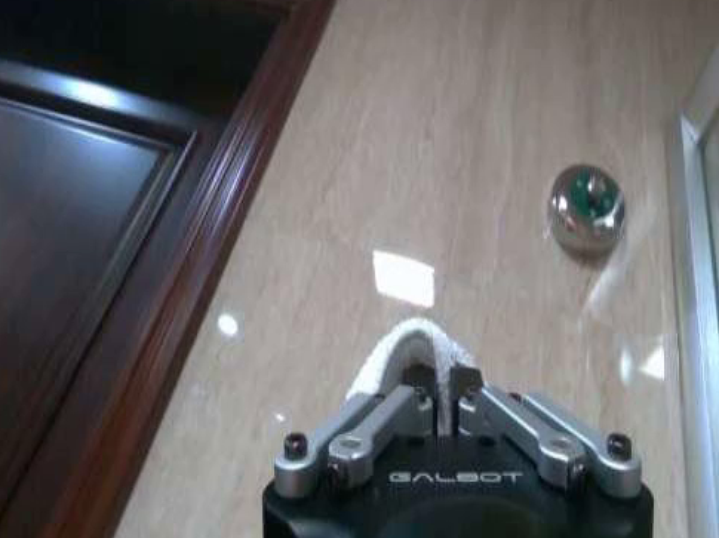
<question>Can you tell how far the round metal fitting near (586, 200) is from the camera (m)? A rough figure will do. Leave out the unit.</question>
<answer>0.56</answer>
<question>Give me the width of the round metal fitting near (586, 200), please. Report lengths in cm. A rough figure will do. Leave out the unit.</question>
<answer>9</answer>
